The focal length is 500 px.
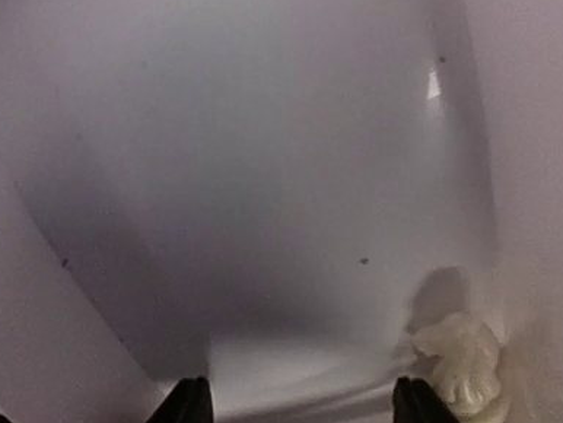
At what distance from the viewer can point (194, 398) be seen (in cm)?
9.1

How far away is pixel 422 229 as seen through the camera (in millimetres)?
82

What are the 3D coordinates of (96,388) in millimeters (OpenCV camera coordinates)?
(-35, 34, 87)

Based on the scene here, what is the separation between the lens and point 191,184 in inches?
3.00

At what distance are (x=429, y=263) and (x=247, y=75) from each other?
0.151 ft

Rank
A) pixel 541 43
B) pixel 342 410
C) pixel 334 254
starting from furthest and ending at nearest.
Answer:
pixel 342 410 > pixel 334 254 > pixel 541 43

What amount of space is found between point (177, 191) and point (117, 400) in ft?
0.155

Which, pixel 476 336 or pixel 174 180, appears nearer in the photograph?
pixel 174 180

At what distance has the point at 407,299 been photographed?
0.298ft

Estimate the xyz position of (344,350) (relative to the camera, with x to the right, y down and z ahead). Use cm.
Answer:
(1.3, 2.9, 9.9)

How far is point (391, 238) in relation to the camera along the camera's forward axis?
8.3 centimetres

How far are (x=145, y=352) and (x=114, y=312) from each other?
0.012 meters

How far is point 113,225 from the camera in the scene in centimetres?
8.1

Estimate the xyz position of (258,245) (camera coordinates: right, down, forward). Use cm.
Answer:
(-0.4, 0.6, 8.3)

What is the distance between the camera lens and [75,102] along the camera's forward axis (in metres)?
0.068

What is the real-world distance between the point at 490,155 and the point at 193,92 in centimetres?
4.7

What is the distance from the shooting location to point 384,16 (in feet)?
0.202

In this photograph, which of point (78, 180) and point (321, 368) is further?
point (321, 368)

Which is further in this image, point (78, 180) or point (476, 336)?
point (476, 336)

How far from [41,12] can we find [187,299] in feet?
0.182

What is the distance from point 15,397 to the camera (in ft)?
0.221

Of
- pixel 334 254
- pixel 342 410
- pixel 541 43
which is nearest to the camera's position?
pixel 541 43

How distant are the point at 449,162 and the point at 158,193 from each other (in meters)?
0.046
